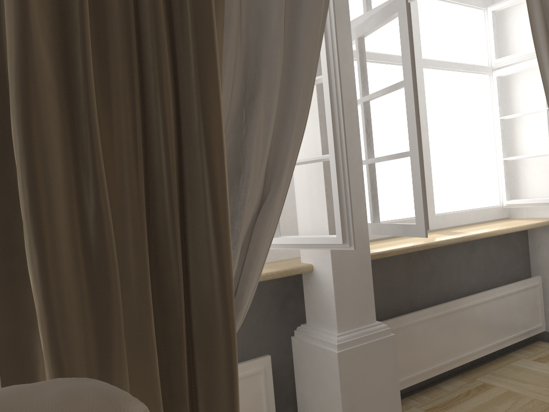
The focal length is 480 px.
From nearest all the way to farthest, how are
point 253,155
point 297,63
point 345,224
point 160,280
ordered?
1. point 160,280
2. point 253,155
3. point 297,63
4. point 345,224

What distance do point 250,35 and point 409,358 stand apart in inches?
70.1

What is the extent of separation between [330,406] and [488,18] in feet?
8.88

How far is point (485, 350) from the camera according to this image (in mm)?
2681

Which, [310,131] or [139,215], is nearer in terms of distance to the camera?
[139,215]

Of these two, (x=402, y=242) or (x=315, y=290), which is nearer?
(x=315, y=290)

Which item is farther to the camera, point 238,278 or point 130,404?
point 238,278

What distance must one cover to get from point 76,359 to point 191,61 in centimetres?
65

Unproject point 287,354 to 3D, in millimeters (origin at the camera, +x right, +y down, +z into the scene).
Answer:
(58, 660, 2109)

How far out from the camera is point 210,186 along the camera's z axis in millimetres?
1027

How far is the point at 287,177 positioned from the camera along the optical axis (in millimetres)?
1280

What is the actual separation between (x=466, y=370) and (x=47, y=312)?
2.52 meters

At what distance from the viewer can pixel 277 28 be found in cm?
124

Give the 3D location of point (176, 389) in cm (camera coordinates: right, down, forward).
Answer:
(-22, 41, 106)

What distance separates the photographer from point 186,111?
106cm

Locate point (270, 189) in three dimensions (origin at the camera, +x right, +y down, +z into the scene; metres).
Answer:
(-0.01, -0.04, 1.27)

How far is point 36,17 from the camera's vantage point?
2.81ft

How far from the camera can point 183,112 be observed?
41.7 inches

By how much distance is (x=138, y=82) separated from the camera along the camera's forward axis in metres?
1.04

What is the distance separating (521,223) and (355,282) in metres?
1.46

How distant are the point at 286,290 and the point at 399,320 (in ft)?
2.07

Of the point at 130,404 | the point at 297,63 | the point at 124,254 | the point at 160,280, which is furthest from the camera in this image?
the point at 297,63

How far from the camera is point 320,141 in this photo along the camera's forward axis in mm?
1792
